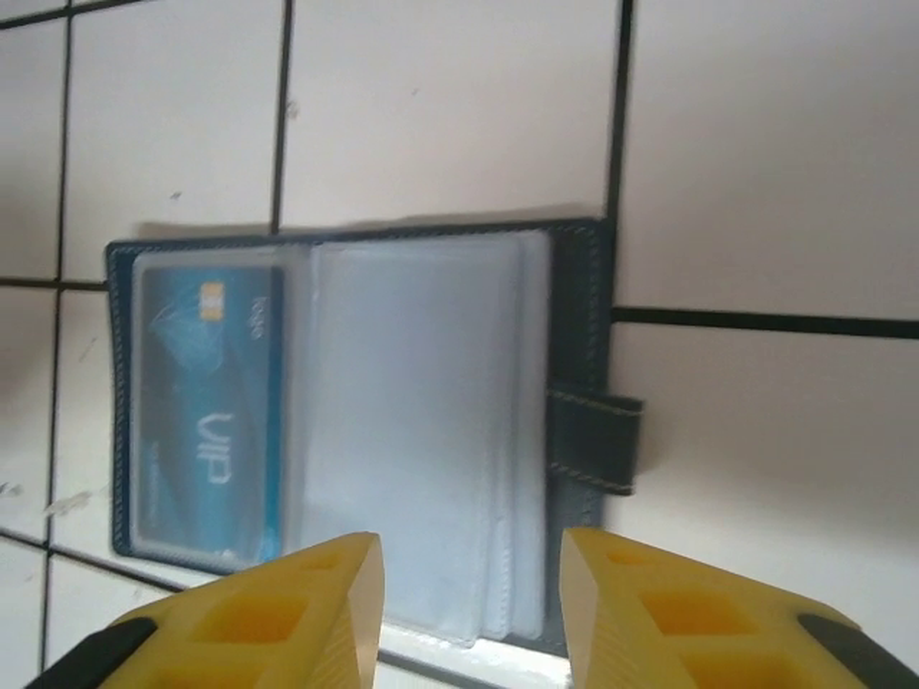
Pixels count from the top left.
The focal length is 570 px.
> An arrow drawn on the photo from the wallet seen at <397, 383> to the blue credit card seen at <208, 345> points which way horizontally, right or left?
left
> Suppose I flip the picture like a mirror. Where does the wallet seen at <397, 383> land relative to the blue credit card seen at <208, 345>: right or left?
left
